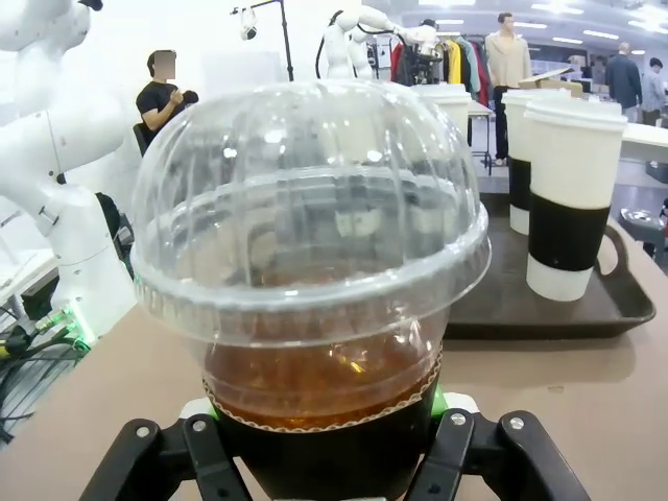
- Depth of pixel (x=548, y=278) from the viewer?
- 11.4 in
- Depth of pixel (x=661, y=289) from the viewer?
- 11.2 in
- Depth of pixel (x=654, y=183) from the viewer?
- 123.5 in
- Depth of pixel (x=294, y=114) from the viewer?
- 3.0 in
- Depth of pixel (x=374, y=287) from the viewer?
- 2.8 in
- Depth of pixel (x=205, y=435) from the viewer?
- 3.6 in
